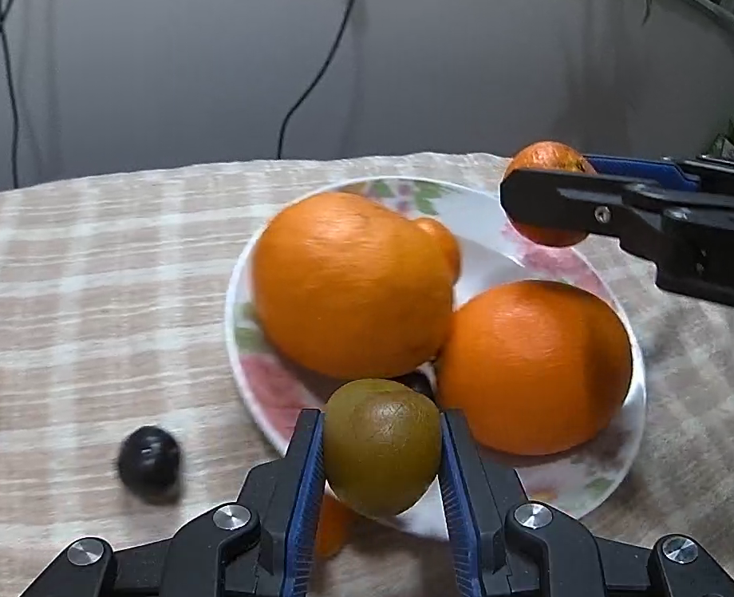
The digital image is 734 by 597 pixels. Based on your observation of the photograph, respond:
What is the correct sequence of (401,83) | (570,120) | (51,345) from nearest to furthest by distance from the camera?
(51,345) → (401,83) → (570,120)

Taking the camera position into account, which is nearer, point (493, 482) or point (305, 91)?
point (493, 482)

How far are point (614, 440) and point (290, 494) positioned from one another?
0.465 feet

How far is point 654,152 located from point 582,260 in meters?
0.575

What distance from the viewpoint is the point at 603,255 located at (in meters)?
0.301

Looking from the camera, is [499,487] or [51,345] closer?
[499,487]

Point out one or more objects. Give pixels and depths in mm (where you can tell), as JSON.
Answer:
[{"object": "brown-green kiwi", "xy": [383, 446], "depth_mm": 104}, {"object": "flowered plate", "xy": [560, 258]}, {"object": "dark plum", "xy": [149, 460], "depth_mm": 142}, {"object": "checked cloth", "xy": [33, 278], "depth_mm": 196}]

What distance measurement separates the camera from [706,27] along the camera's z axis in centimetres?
46.9

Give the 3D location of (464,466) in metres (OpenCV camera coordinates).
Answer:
(0.020, 0.034, 0.094)

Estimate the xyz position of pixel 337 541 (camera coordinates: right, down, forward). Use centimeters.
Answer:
(-1.0, 7.8, 14.3)

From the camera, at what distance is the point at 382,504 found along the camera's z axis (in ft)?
0.349

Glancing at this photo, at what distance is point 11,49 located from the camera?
27.7cm

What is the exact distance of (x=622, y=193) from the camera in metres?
0.120

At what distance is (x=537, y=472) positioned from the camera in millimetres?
164

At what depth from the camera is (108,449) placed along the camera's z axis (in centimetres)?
15.8

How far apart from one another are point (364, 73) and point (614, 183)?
1.162 feet

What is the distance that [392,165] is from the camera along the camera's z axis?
12.30 inches

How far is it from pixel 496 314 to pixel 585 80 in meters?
0.485
